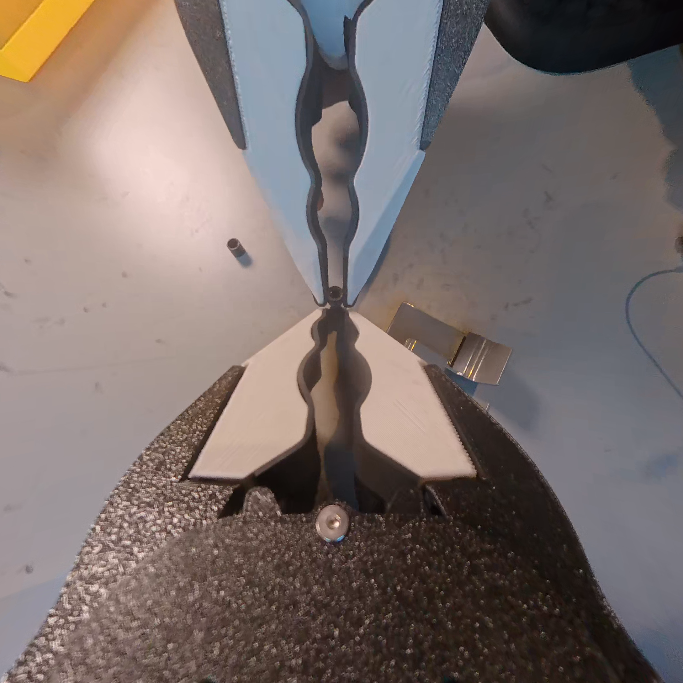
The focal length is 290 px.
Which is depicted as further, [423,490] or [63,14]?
[63,14]

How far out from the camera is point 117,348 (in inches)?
6.03

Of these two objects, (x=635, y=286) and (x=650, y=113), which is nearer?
(x=635, y=286)

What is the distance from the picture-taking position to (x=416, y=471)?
65 millimetres

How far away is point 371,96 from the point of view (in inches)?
3.62

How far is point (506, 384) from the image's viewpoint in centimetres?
14.5

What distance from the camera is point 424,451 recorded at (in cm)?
6.9

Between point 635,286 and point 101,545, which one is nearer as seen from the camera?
point 101,545

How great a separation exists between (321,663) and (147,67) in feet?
1.034

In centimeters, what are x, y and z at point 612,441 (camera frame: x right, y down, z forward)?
(12.9, 4.8, 13.7)

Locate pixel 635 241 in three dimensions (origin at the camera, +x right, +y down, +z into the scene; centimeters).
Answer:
(16.6, -5.6, 16.1)

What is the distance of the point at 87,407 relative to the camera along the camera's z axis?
0.146 m

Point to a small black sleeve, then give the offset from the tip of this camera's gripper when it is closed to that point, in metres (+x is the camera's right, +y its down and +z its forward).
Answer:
(336, 295), offset (-0.002, -0.007, -0.018)

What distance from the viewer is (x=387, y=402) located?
0.083 m

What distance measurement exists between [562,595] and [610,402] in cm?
13.5

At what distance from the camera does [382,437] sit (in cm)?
7.3

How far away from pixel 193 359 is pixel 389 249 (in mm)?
123

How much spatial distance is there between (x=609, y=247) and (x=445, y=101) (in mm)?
138
